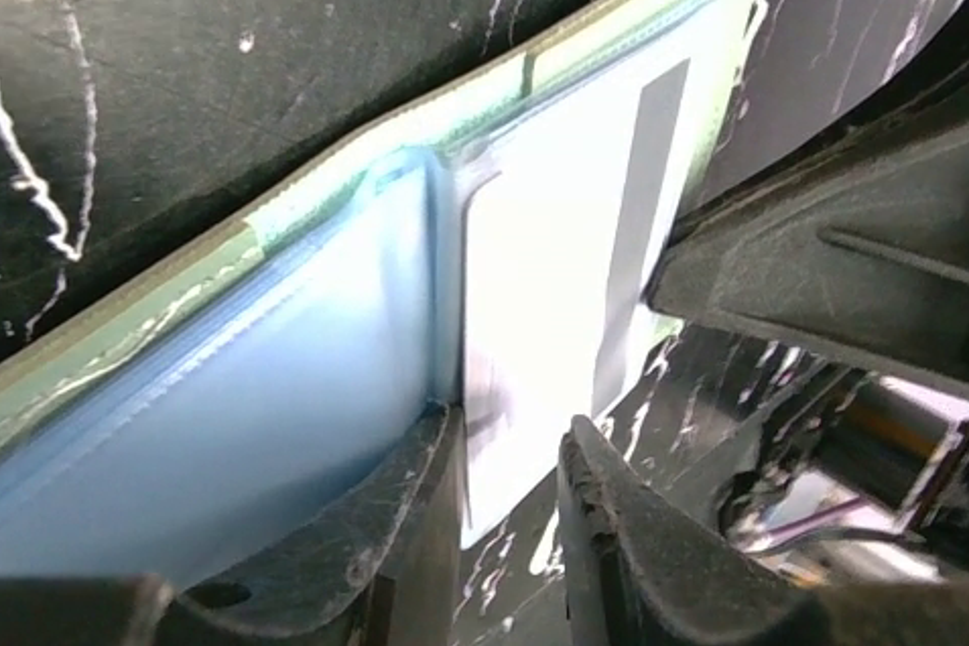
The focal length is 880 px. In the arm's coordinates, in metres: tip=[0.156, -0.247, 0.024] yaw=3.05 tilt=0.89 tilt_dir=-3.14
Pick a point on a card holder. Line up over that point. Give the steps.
Card holder: at (250, 419)
Spot straight below the gripper: (494, 419)
Error right in the picture ≈ -0.039 m
Error up in the picture ≈ 0.034 m
Picture right, in the arm's axes = (cos(yaw), sin(yaw)) = (cos(3.05), sin(3.05)) = (-0.996, 0.091)
Picture up, in the arm's axes = (-sin(yaw), cos(yaw)) = (-0.091, -0.996)
Move = error right × picture right + error up × picture up = -0.039 × (-0.996, 0.091) + 0.034 × (-0.091, -0.996) = (0.036, -0.037) m
New position = tip + move = (0.156, -0.247) + (0.036, -0.037) = (0.192, -0.284) m
Distance to move = √(0.036² + (-0.037)²) = 0.052 m
Lined up already (within 0.02 m)? 0.052 ≥ 0.02, so no
